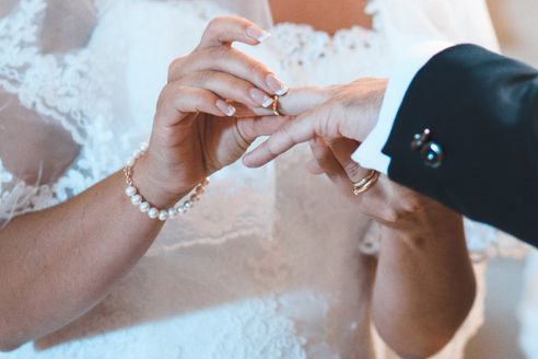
For my lab report, what is the width of the pearl bracelet, in centimetres? Roughly is fine.
6 centimeters
